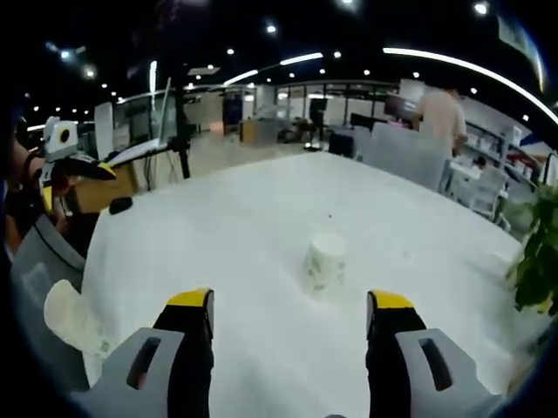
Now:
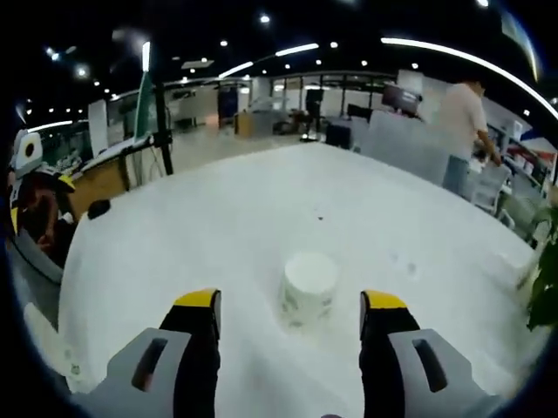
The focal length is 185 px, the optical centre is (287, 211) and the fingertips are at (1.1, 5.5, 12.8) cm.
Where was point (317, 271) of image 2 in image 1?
[333, 244]
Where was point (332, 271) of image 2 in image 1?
[344, 246]
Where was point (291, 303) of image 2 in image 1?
[316, 267]
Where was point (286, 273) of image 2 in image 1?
[312, 244]
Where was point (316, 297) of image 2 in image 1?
[334, 259]
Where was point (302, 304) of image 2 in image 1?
[324, 267]
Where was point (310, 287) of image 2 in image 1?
[330, 252]
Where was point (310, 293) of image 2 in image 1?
[330, 255]
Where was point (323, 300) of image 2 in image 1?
[339, 262]
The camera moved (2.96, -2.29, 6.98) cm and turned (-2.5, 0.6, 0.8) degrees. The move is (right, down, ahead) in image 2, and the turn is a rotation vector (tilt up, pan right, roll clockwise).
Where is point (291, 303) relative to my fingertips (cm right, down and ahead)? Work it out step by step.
Match in image 1: (316, 267)
Lens distortion: too large to triangulate
Depth by eye ≈ 14.6 cm
Right of the camera ≈ 0.4 cm
Down from the camera ≈ 7.9 cm
Offset = (right, down, depth) - fingertips = (0.4, 7.9, 14.6) - (1.1, 5.5, 12.8) = (-0.7, 2.4, 1.8) cm
Would closing now pinch that exact spot? no
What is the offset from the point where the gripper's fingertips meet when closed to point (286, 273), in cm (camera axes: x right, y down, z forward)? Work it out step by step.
Match in image 1: (312, 244)
Lens distortion: small
With the camera's turn undone = (312, 244) rotated by (2.5, -0.6, -0.8) degrees = (310, 235)
Parallax in y = 235 - 273 = -38 px
Pixels from centre = 235 - 211 = 24 px
Depth = (focal length * move down - pixels from centre * move ahead) / parallax = (185 * (-2.29) - 24 * 6.98) / (-38) = (-423.65 - 167.52) / (-38) = -591.17 / (-38) = 15.6 cm
Right of the camera ≈ -0.1 cm
Down from the camera ≈ 5.4 cm
Offset = (right, down, depth) - fingertips = (-0.1, 5.4, 15.6) - (1.1, 5.5, 12.8) = (-1.2, -0.1, 2.8) cm
Would closing now pinch that exact spot? no
